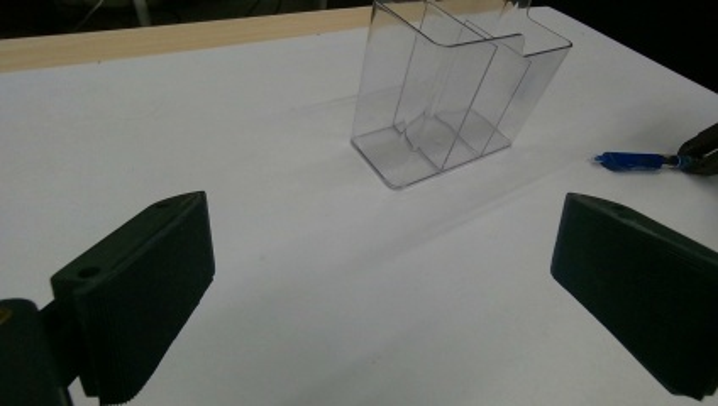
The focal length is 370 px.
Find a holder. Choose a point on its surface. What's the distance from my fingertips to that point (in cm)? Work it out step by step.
Where the fingertips would meet: pixel (390, 227), depth ≈ 11.4 cm
Holder: pixel (452, 88), depth ≈ 19.8 cm
Ahead = object depth - fingertip depth = 19.8 - 11.4 = 8.4 cm
Right of the fingertips ≈ 4.1 cm
Down from the fingertips ≈ -6.9 cm
Total distance = √(ahead² + right² + down²) = √(8.4² + 4.1² + (-6.9)²) = 11.6 cm
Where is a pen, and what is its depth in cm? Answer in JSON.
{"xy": [632, 159], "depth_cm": 29.8}
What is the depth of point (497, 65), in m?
0.206
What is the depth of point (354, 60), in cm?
35.6
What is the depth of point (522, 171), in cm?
28.2
